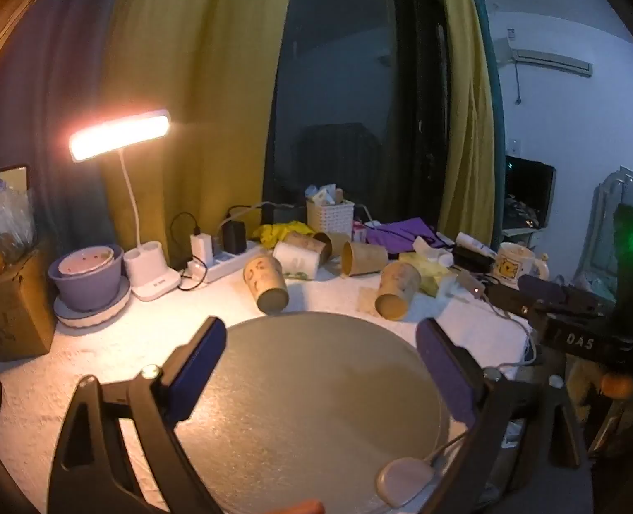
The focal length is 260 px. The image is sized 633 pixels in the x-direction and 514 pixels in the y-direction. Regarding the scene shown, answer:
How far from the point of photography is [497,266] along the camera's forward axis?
48.0 cm

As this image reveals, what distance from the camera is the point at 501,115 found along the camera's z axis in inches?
34.08

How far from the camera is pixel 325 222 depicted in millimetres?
619

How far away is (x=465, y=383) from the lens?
0.07 meters

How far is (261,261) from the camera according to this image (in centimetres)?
41.9

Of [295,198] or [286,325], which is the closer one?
[286,325]

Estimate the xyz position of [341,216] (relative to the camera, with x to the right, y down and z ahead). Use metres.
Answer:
(0.063, -0.102, 0.632)

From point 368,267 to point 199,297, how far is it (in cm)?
33.3

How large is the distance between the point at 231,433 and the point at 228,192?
46.3cm

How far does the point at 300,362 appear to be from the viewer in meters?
0.30

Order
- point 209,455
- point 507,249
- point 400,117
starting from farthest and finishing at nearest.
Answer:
point 400,117, point 507,249, point 209,455

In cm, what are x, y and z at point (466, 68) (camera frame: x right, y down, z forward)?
(70.7, -88.5, 78.5)

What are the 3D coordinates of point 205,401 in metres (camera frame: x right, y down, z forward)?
(-0.121, 0.158, 0.224)

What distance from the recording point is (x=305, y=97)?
2.383 ft

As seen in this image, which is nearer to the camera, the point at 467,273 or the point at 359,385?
the point at 359,385

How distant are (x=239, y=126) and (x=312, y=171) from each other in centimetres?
41.6

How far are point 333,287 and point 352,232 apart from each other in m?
0.23

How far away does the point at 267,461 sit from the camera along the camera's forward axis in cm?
17.0

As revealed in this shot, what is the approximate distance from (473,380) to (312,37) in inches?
39.38

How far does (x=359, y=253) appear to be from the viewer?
49.6cm

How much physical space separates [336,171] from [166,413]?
0.96m

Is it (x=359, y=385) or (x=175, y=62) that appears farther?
(x=175, y=62)

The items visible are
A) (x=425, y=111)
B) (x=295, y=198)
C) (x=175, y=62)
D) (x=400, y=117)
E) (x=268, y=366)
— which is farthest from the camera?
(x=400, y=117)
